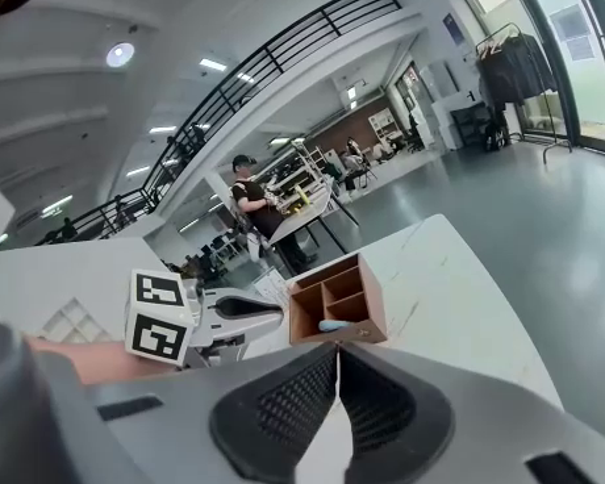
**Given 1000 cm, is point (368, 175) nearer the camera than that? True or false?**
True

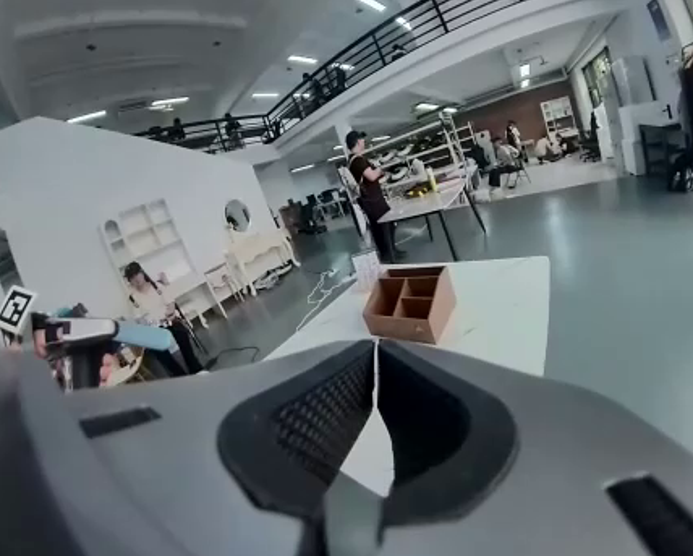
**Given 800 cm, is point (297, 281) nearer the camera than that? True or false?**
True

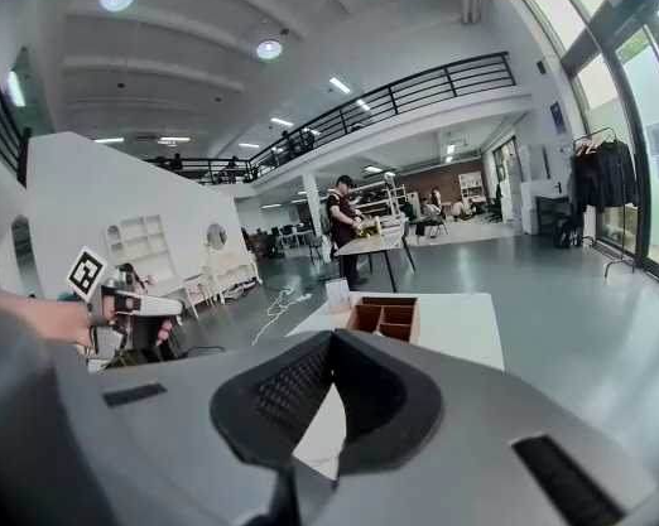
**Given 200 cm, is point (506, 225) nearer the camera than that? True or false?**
False

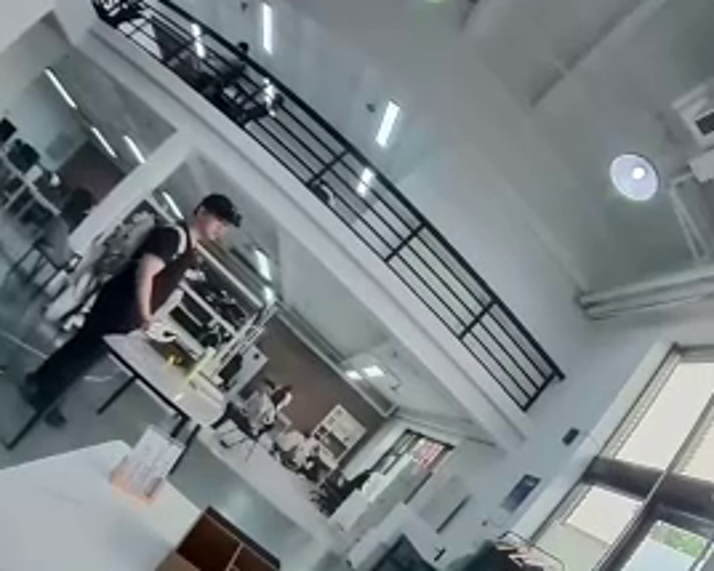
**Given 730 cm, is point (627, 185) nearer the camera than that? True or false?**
True

